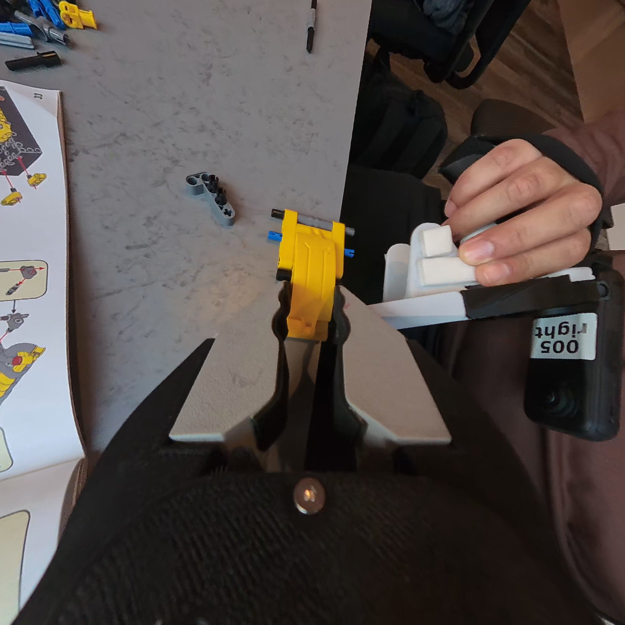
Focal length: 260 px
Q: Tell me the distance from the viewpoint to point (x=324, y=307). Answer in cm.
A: 14.5 cm.
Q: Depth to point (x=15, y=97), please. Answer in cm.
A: 12.7 cm.
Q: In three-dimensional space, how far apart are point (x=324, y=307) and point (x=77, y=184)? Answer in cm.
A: 13.8 cm.
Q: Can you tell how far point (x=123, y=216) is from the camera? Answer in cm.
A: 13.4 cm.
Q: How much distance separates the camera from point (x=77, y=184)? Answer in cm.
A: 13.1 cm.
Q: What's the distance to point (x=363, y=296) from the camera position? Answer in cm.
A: 18.4 cm.
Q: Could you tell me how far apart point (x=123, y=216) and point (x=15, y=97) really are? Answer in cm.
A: 7.4 cm.
